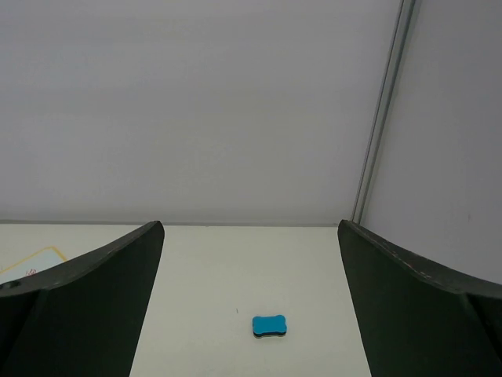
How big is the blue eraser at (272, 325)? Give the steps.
Real size ≈ 7.0 cm
Edge pixels: (252, 327), (285, 325)
Size in pixels = sqrt((285 - 252)^2 + (327 - 325)^2) = 33 px
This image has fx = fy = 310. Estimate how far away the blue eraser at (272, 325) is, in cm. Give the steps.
Depth = focal length * real size / size in pixels = 310 * 7.0 / 33 = 65.8 cm
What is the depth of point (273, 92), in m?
0.74
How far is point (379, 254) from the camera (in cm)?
10.4
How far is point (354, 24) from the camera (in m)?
0.65
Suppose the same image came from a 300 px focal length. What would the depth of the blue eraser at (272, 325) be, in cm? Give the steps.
Depth = focal length * real size / size in pixels = 300 * 7.0 / 33 = 63.6 cm
